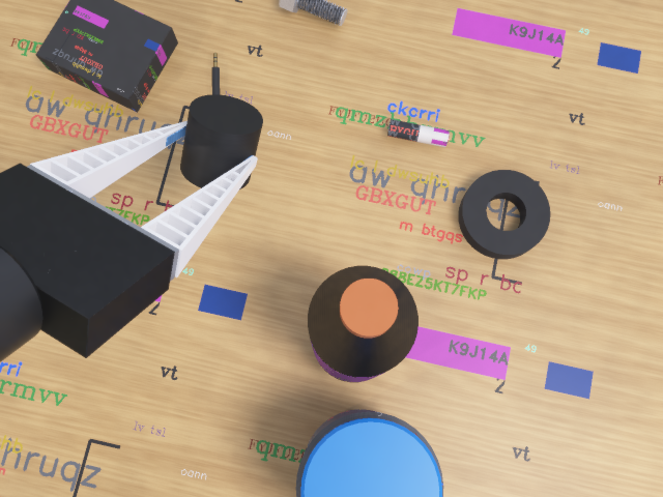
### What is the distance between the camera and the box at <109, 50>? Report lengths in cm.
60.4

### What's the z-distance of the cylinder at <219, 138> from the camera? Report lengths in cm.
42.0

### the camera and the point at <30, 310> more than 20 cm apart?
yes

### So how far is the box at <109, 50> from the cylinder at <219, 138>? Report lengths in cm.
24.1

